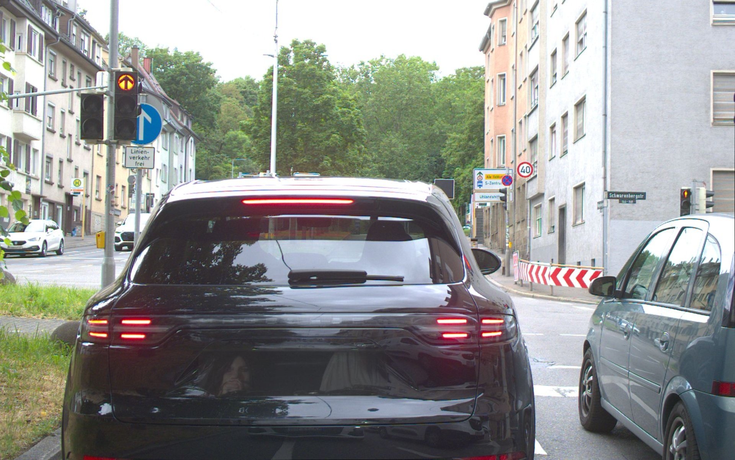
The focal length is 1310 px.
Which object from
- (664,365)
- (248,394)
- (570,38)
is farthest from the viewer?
(570,38)

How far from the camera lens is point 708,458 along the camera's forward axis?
251 inches

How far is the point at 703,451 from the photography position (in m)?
6.39

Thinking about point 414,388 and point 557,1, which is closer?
point 414,388

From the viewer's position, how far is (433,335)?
504cm

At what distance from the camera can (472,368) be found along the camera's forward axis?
16.4 feet

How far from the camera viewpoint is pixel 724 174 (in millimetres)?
35953

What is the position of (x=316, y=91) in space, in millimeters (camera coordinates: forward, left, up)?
(60917, 2281, 6194)

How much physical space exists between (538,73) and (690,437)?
51.7 meters

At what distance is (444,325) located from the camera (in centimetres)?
511

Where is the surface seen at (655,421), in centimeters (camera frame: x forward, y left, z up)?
(738, -164, -109)

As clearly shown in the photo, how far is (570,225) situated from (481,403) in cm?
4136

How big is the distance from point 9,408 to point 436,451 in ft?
17.0

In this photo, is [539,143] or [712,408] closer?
[712,408]

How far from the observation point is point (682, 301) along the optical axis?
7420 millimetres

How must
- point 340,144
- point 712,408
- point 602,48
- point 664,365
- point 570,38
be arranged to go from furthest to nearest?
point 340,144 > point 570,38 > point 602,48 > point 664,365 > point 712,408

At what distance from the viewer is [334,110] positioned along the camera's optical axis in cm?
6116

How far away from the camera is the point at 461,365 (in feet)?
16.5

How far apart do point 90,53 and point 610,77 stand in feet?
154

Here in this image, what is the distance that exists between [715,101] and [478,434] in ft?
107

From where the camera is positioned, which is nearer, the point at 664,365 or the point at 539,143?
the point at 664,365

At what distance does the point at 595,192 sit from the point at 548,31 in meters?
13.2

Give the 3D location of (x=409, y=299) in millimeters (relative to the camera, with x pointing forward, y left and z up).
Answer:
(4930, -166, -278)
